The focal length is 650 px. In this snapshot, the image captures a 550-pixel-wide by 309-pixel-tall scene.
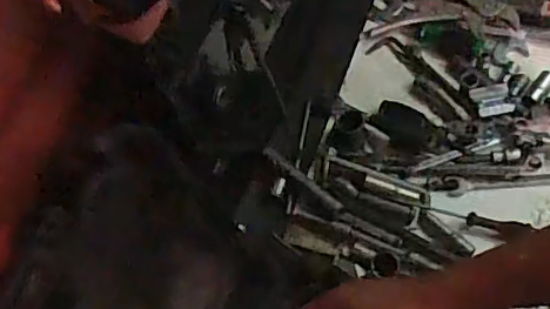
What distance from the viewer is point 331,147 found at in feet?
2.969

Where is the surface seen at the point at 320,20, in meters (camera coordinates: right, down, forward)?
(0.082, -0.238, 1.175)

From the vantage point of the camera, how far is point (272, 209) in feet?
2.897

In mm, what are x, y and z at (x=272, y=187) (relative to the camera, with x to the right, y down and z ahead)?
(-3, 45, 892)

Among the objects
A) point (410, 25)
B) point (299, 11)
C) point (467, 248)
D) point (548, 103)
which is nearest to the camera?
point (467, 248)

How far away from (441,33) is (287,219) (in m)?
0.389

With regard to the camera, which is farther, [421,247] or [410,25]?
[410,25]

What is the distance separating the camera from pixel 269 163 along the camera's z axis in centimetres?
91.3

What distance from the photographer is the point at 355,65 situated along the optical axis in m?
1.007

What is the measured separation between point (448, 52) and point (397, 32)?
0.089 m

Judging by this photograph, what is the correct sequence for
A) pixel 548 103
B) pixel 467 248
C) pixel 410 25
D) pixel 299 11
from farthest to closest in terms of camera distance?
pixel 299 11 > pixel 410 25 > pixel 548 103 > pixel 467 248

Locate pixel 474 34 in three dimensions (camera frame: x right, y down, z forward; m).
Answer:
(0.308, -0.185, 0.998)

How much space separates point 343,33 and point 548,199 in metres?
0.507

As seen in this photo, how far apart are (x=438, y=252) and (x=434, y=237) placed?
2.2 cm

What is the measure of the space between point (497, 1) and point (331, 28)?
11.81 inches

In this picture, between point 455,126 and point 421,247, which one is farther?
point 455,126

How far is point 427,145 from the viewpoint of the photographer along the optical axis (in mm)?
905

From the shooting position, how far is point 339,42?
120.1cm

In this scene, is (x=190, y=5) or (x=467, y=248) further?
(x=190, y=5)

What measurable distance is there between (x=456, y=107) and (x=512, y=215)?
0.597ft

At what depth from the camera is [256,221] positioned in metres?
0.877

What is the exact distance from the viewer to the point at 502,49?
97.8cm

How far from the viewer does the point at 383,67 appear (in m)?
0.994
